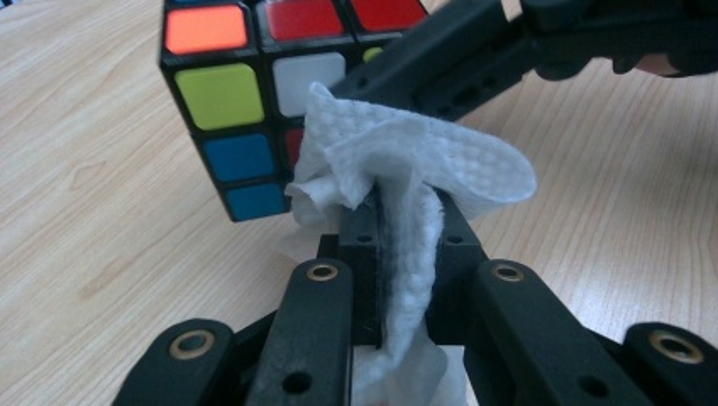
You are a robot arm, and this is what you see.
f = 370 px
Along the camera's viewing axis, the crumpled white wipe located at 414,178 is 3 in out.
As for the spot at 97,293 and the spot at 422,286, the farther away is the spot at 97,293.
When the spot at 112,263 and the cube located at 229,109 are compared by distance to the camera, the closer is the cube located at 229,109.
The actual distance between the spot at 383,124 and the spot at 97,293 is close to 6 in.
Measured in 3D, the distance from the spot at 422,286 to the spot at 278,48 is 2 in.
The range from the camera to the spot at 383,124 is 3 in.
